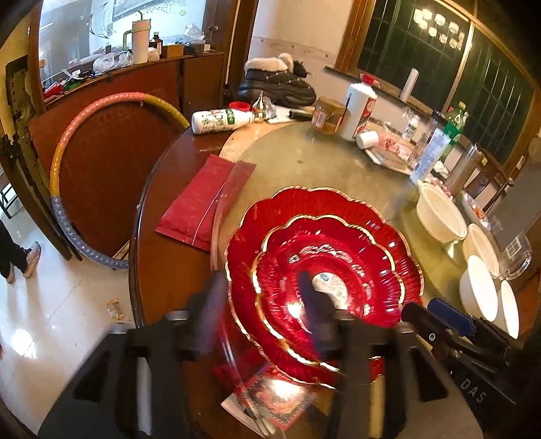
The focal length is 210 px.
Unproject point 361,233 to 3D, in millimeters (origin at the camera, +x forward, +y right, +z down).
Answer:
(224, 118, 15)

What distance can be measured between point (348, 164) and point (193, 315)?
1.500ft

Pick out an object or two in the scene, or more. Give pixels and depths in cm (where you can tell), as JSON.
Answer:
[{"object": "red packet", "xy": [203, 203], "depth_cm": 27.5}, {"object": "hula hoop", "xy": [85, 134]}, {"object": "printed card", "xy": [274, 398], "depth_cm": 13.0}]

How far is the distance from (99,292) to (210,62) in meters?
1.532

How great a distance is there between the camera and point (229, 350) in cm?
16.0

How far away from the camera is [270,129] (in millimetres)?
487

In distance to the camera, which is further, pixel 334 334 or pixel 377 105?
pixel 377 105

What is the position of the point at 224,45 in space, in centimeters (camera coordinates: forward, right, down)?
(107.2, -25.7, -125.7)

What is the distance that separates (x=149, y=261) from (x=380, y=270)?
271mm

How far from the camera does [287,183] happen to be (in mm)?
340

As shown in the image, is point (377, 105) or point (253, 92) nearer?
point (253, 92)

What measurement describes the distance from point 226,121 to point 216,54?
113.4 centimetres

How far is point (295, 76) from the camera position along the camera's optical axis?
531mm

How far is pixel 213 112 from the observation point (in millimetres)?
401

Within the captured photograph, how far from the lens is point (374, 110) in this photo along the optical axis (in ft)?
4.278

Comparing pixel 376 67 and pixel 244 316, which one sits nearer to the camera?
pixel 244 316

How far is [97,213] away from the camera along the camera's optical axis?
0.811 m

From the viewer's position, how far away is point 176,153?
36.9 cm
